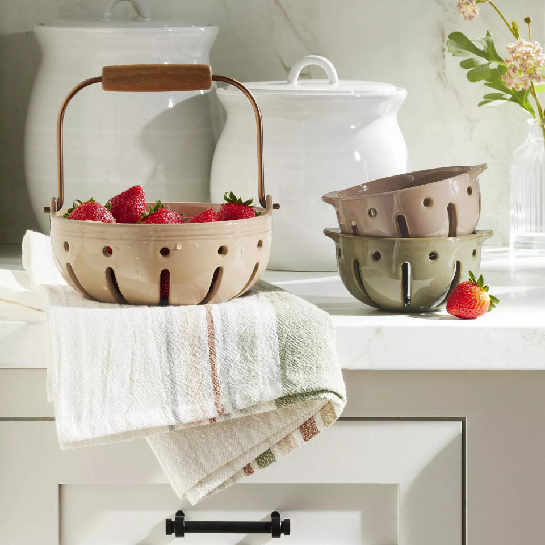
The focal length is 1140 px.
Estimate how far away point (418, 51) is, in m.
1.38
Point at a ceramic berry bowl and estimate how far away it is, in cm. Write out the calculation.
Pixel: (405, 268)
Edge pixels: (339, 271), (479, 265)
Apparent size = √((479 − 339)² + (271 − 265)²) = 140 px
Real size ≈ 12.5 cm
Depth = focal length × real size / apparent size = 1140 × 12.5 / 140 = 101.8 cm
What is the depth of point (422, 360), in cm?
98.7
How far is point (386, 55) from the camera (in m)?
1.38
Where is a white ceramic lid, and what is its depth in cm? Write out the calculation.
Pixel: (318, 84)
Edge pixels: (222, 89), (396, 87)
Apparent size = √((396 − 222)² + (89 − 87)²) = 174 px
Real size ≈ 18.3 cm
Depth = focal length × real size / apparent size = 1140 × 18.3 / 174 = 119.9 cm
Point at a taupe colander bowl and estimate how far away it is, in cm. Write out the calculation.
Pixel: (161, 245)
Edge pixels: (151, 65), (170, 303)
Apparent size = √((170 − 151)² + (303 − 65)²) = 239 px
Real size ≈ 20.4 cm
Depth = focal length × real size / apparent size = 1140 × 20.4 / 239 = 97.3 cm
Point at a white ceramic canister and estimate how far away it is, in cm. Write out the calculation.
Pixel: (307, 154)
Edge pixels: (268, 266), (360, 82)
Apparent size = √((360 − 268)² + (266 − 82)²) = 206 px
Real size ≈ 21.4 cm
Depth = focal length × real size / apparent size = 1140 × 21.4 / 206 = 118.4 cm
